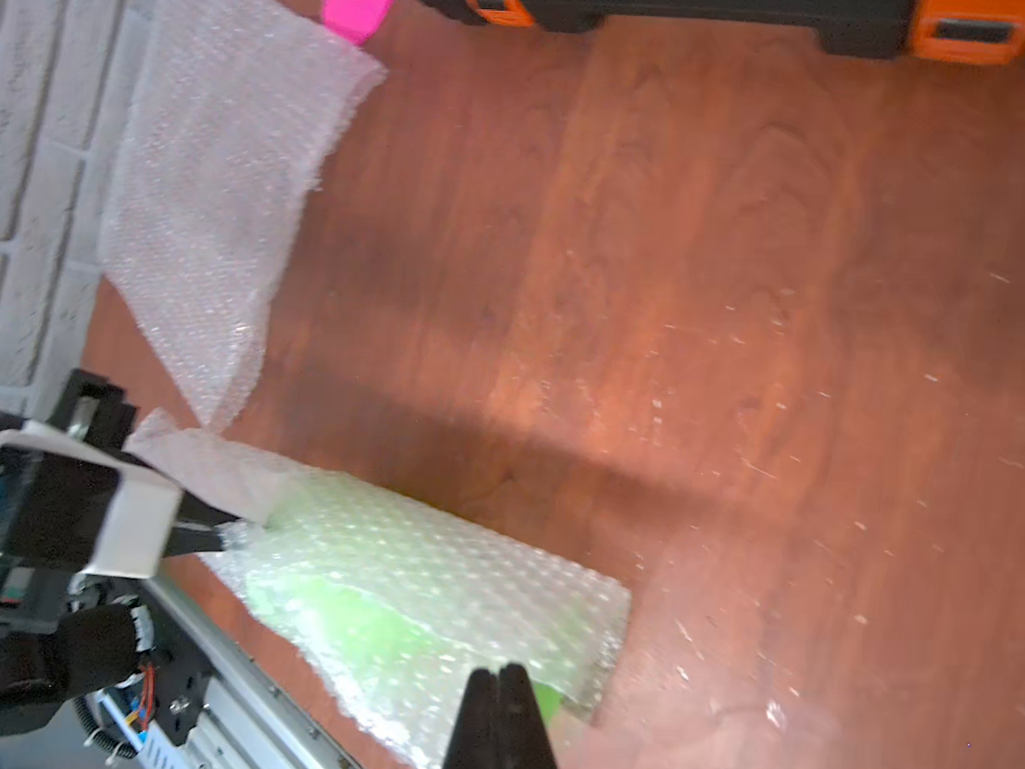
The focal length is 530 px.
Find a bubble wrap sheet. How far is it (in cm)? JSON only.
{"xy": [254, 85], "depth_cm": 44.6}
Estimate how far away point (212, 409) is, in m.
0.440
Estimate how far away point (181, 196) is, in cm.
49.0
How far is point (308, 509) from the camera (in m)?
0.288
